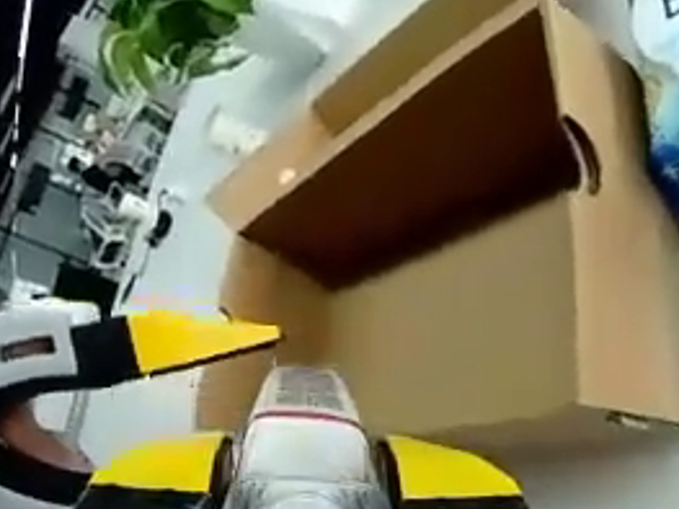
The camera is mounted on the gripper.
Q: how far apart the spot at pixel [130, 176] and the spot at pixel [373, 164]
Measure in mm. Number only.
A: 5649
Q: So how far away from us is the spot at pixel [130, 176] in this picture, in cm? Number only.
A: 544.1
